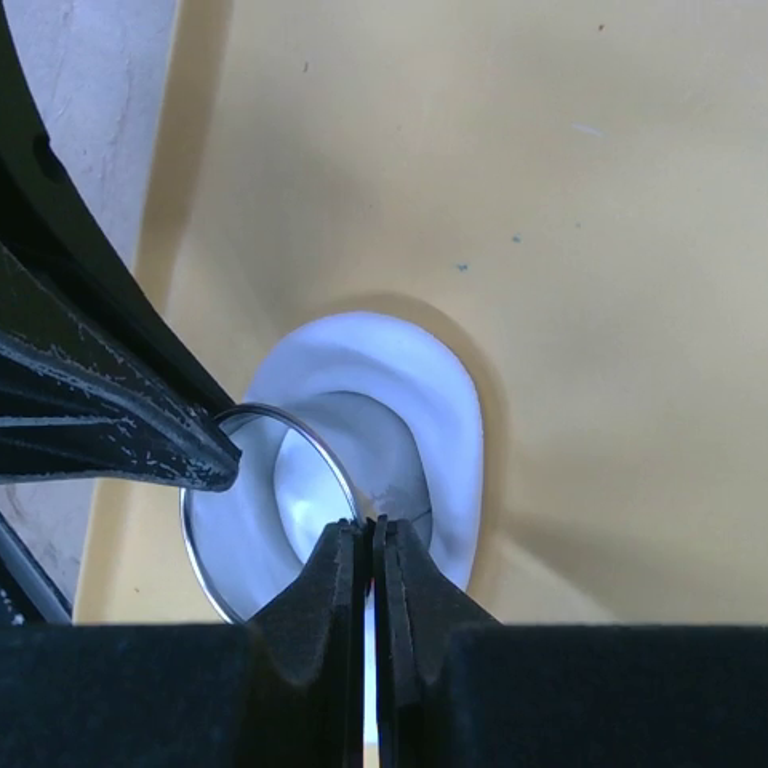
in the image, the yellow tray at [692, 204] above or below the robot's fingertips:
Above.
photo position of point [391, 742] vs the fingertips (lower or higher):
Lower.
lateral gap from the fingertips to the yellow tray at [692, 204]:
Right: 2.2 inches.
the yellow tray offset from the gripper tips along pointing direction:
1.0 inches.
